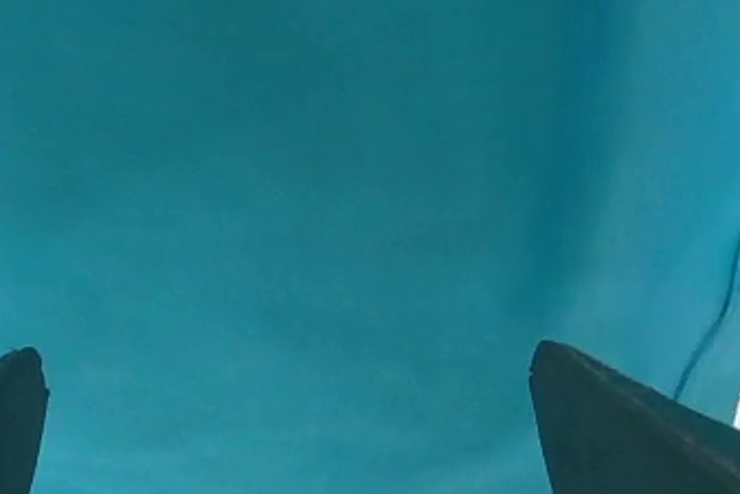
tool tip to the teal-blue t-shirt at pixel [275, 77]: 5.6 centimeters
